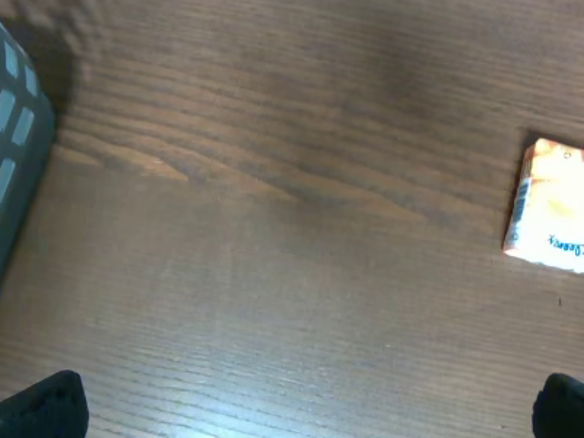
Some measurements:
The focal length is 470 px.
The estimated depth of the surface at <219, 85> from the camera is 34.0 centimeters.
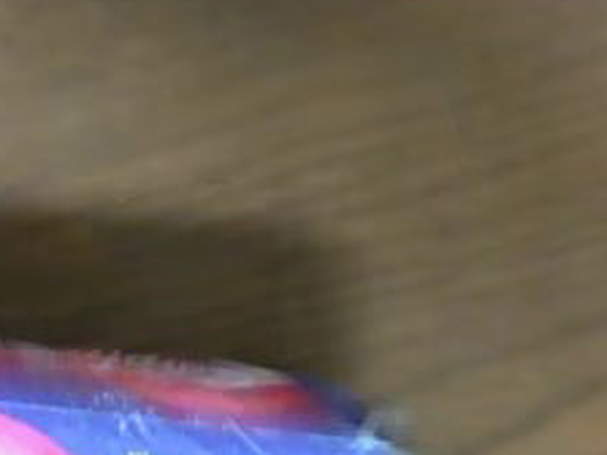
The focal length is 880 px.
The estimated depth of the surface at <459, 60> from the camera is 26.5 centimeters.
